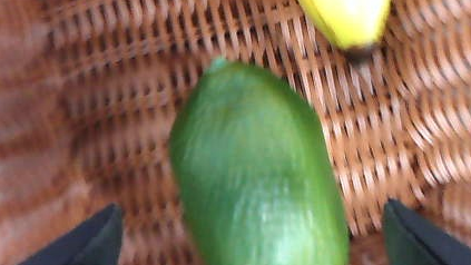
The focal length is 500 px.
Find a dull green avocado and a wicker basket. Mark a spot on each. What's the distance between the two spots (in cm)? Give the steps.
Dull green avocado: at (264, 216), depth ≈ 15.0 cm
Wicker basket: at (37, 100), depth ≈ 18.8 cm
Offset in the image plane ≈ 9.0 cm
Depth offset = 18.8 − 15.0 = 3.8 cm
Straight-line distance = √(offset in the image plane² + depth offset²) = √(9.0² + 3.8²) = 9.8 cm
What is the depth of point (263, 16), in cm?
20.8
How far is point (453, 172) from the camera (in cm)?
19.2
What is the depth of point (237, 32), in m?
0.21
